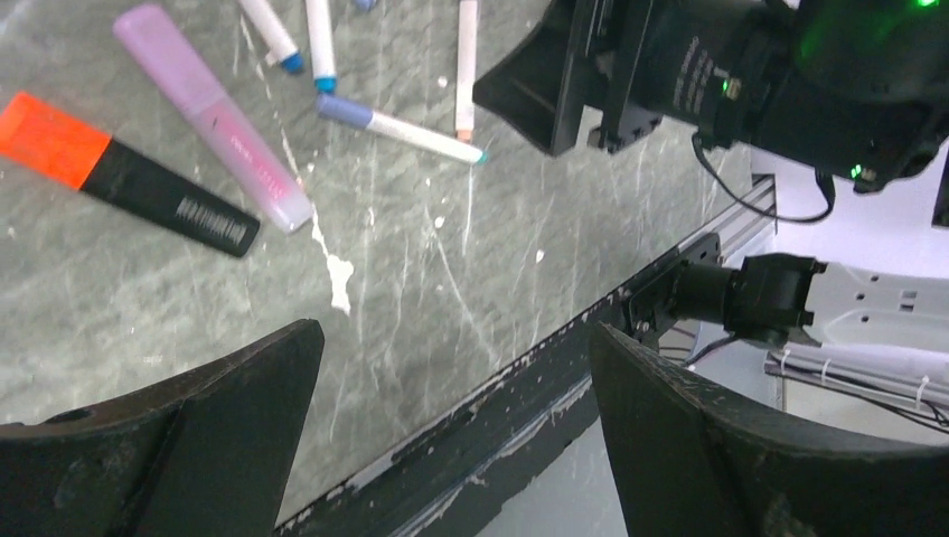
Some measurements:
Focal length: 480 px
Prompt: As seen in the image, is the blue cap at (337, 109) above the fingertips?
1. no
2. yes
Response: 2

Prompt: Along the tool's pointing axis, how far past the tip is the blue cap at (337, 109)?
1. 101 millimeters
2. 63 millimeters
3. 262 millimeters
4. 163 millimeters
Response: 4

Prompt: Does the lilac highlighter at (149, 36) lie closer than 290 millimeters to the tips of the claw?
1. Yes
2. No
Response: 1

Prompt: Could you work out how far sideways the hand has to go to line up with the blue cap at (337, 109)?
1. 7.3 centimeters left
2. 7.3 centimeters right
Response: 1

